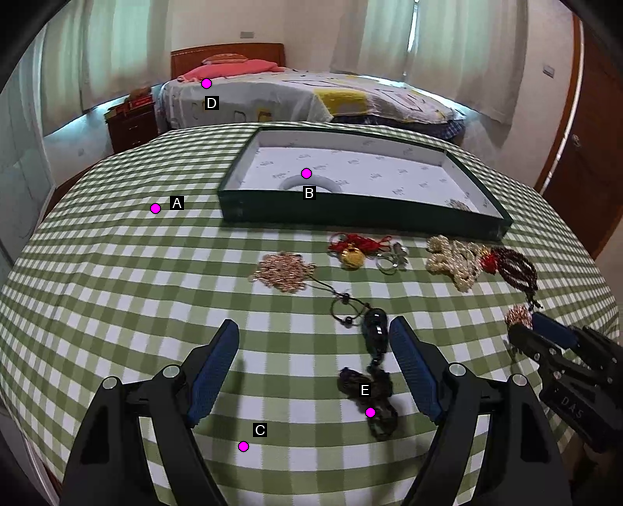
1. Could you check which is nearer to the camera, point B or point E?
Looking at point B and point E, the camera sits closer to point E.
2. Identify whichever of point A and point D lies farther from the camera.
Measured from the camera, the farther of point A and point D is point D.
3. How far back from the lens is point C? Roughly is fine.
In this image, the depth of point C is roughly 93 mm.
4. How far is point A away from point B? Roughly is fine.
The direct distance between point A and point B works out to 190 mm.
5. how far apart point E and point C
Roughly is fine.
Straight-line distance, point E to point C: 72 mm.
